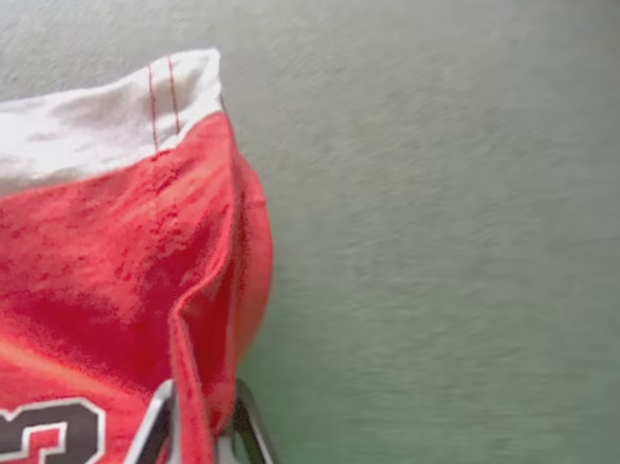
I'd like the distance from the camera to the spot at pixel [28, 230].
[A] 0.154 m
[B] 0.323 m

A

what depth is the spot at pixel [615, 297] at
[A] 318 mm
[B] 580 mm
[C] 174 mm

C

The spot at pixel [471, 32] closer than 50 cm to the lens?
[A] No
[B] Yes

B

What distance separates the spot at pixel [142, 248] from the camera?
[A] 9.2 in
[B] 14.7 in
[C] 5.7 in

C

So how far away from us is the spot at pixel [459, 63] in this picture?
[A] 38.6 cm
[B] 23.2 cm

B

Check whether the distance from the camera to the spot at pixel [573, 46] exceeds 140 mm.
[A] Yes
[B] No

A

